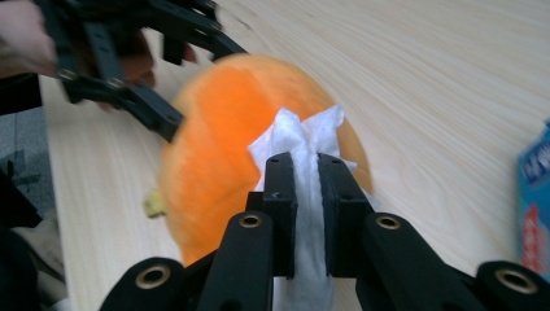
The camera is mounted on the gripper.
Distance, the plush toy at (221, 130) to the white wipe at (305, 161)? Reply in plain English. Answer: Close to 61 mm.
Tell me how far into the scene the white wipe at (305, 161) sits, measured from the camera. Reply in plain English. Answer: Somewhere near 94 mm.
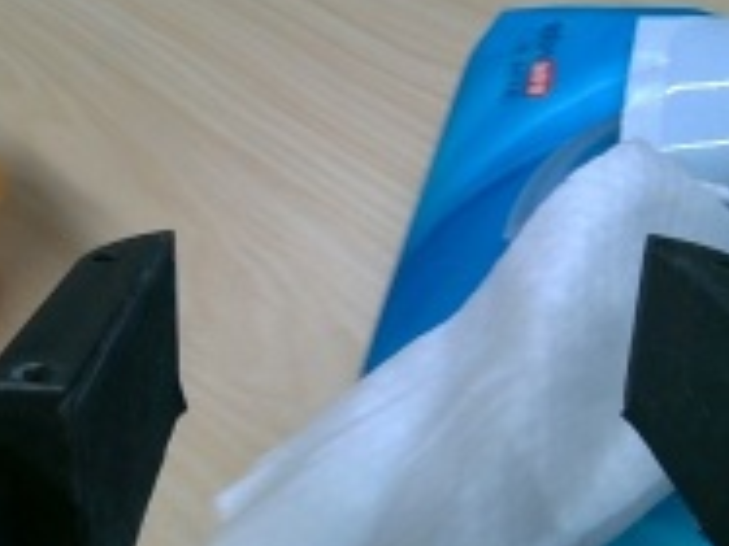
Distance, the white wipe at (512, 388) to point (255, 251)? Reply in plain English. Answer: Close to 143 mm.
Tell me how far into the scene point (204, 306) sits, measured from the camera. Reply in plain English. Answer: Somewhere near 248 mm.
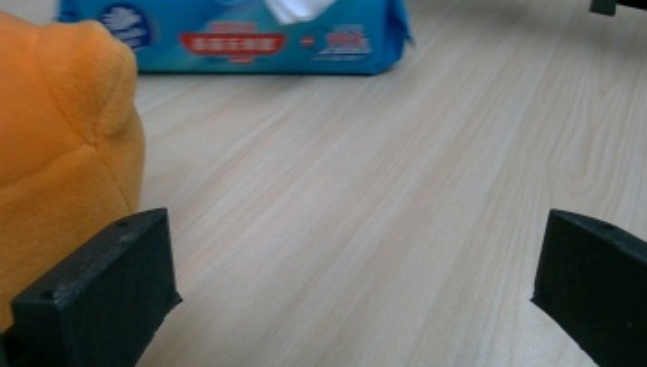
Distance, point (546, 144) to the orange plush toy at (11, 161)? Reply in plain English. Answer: Close to 239 mm.
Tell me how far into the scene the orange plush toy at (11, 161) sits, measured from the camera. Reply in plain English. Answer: Somewhere near 77 mm.
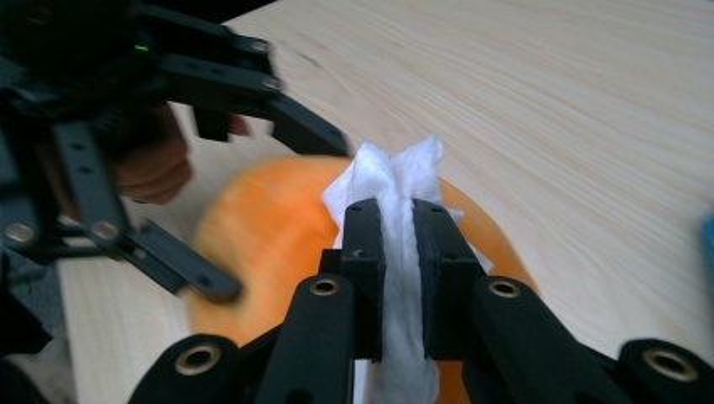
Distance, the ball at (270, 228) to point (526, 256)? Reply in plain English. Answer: Close to 157 mm.
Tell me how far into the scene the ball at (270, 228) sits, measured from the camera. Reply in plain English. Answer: Somewhere near 106 mm.
